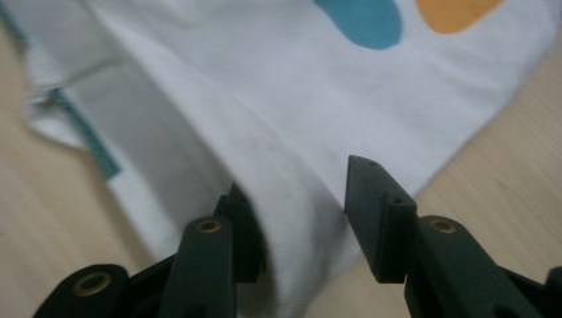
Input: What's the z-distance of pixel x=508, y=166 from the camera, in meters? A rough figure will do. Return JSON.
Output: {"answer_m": 0.20}
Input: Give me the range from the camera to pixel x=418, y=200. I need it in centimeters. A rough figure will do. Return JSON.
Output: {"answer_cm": 16}
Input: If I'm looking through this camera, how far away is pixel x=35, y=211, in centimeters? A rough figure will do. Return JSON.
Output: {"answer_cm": 10}
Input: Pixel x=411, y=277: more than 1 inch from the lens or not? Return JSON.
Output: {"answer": true}
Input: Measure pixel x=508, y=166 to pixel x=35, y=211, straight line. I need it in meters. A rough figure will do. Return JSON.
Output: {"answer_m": 0.27}
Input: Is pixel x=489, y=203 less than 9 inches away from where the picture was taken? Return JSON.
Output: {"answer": true}
